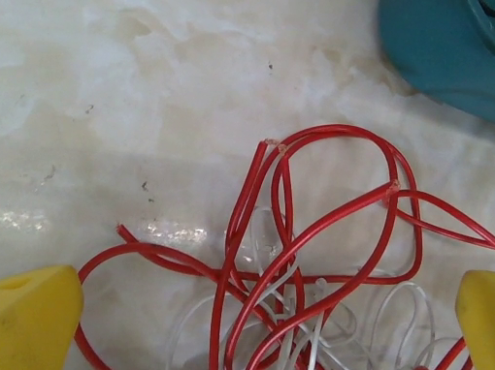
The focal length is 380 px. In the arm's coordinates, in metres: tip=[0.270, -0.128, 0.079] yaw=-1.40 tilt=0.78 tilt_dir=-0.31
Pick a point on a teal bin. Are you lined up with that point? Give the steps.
Teal bin: pixel (445, 47)
Where the gripper would land, going straight down: (202, 266)
Gap right in the image ≈ 0.092 m
Gap up in the image ≈ 0.093 m
Image right, in the arm's axes = (cos(yaw), sin(yaw)) = (cos(-1.40), sin(-1.40)) = (0.170, -0.985)
Image up, in the arm's axes = (-sin(yaw), cos(yaw)) = (0.985, 0.170)
Move = gap right × image right + gap up × image up = 0.092 × (0.170, -0.985) + 0.093 × (0.985, 0.170) = (0.107, -0.075) m
New position = tip + move = (0.270, -0.128) + (0.107, -0.075) = (0.377, -0.203) m
Distance to move = √(0.107² + (-0.075)²) = 0.131 m
Lined up (within 0.02 m)? 0.131 ≥ 0.02, so no
